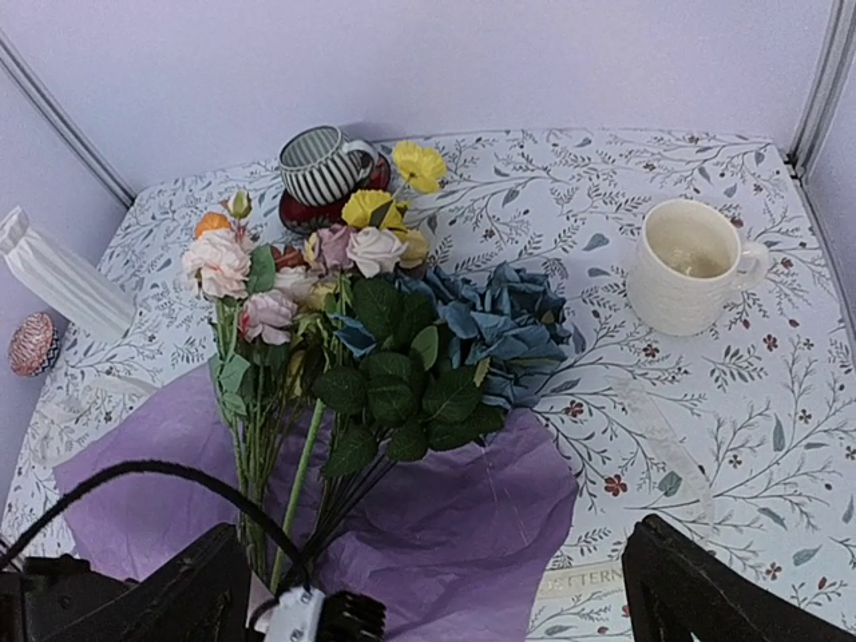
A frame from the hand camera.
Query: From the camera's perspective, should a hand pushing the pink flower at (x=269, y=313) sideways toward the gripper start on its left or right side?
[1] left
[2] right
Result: [1] left
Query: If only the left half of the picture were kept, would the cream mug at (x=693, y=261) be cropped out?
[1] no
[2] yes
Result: [2] yes
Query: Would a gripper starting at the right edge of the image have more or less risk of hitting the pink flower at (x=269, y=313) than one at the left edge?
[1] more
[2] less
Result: [2] less
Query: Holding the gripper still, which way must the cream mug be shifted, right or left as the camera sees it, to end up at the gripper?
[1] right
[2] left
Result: [2] left
